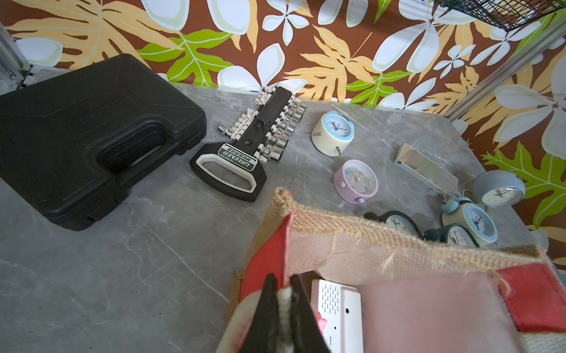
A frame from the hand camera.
What is the distance between the point at <151, 129> and the point at <358, 63>, measured point to point in centimeters? Answer in JSON.

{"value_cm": 49.7}

Does the gap between the lens and the point at <378, 84> exceed 40 cm? Answer in JSON.

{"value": true}

What's the spatial distance between the point at <516, 219> and the point at <68, 143> in centimeters? Answer in JSON.

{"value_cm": 97.5}

What's the camera's distance to the point at <68, 143> in centimeters? Answer in JSON.

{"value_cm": 24.7}

From where this photo was taken, how far away is the point at <207, 46> in centimeters? Answer in JSON.

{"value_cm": 41.4}

Which lies at a shorter distance from the camera: the point at <151, 129> or the point at <267, 20>? Answer in JSON.

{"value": "point at <151, 129>"}

What's the z-distance of the point at <516, 219> from the camera in centimeters? Answer in JSON.

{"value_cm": 54.7}

